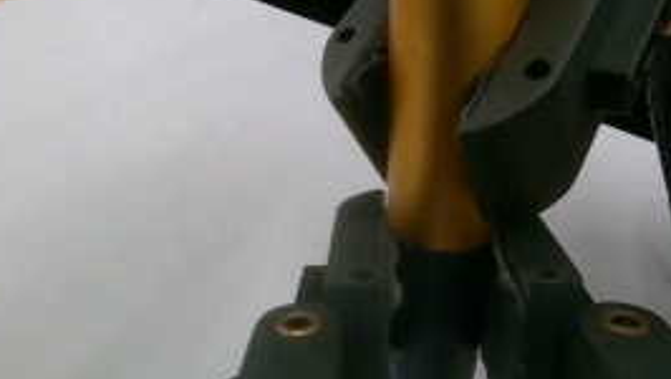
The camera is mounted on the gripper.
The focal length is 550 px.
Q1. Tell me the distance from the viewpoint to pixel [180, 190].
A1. 28 cm

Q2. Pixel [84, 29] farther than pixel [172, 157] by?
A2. 10 cm

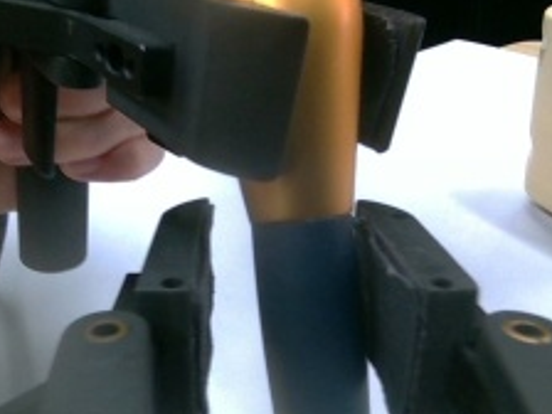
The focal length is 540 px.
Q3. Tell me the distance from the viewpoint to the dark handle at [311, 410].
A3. 9 cm

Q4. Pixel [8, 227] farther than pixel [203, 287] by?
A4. 29 cm

